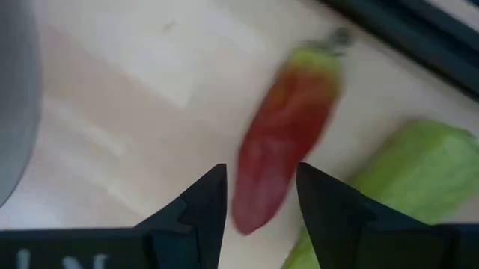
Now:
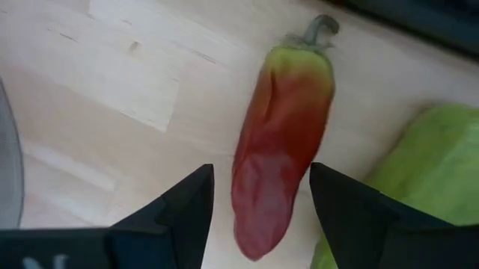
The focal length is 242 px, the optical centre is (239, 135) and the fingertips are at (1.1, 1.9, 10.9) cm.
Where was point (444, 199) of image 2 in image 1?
[415, 199]
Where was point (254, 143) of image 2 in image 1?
[266, 126]
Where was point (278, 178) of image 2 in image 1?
[281, 161]
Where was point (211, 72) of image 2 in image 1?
[235, 62]
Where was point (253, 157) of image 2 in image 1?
[262, 138]
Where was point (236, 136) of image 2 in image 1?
[247, 121]
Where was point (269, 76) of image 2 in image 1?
[291, 70]
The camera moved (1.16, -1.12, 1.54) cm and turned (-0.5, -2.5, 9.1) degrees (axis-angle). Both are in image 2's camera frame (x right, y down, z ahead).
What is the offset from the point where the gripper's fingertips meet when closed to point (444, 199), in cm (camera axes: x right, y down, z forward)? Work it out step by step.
Same point in image 1: (415, 199)
Lens distortion: small
Corrected for the turn = (415, 199) rotated by (0.5, 2.5, -9.1) degrees = (439, 169)
Parallax in y = 169 - 199 = -30 px
Pixels from centre = 169 - 135 = 34 px
Depth = (focal length × move down - pixels from centre × move ahead) / parallax = (242 × (-1.12) - 34 × 1.54) / (-30) = (-271.04 - 52.36) / (-30) = -323.4 / (-30) = 10.8 cm
Right of the camera ≈ 9.3 cm
Down from the camera ≈ 2.9 cm
From the fingertips = (right, down, depth) - fingertips = (9.3, 2.9, 10.8) - (1.1, 1.9, 10.9) = (8.2, 1.0, -0.1) cm
Between the fingers? no
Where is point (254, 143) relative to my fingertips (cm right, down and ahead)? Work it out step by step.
Same point in image 1: (266, 126)
Lens distortion: small
Corrected for the turn = (266, 126) rotated by (0.5, 2.5, -9.1) degrees = (275, 119)
Parallax in y = 119 - 143 = -24 px
Pixels from centre = 119 - 135 = -16 px
Depth = (focal length × move down - pixels from centre × move ahead) / parallax = (242 × (-1.12) - (-16) × 1.54) / (-24) = (-271.04 - (-24.64)) / (-24) = -246.4 / (-24) = 10.3 cm
Right of the camera = (x - centre x) × depth / focal length = (254 - 239) × 10.3 / 242 = 0.6 cm
Down from the camera = (y - centre y) × depth / focal length = (143 - 135) × 10.3 / 242 = 0.3 cm
From the fingertips = (right, down, depth) - fingertips = (0.6, 0.3, 10.3) - (1.1, 1.9, 10.9) = (-0.5, -1.6, -0.6) cm
Between the fingers? maybe
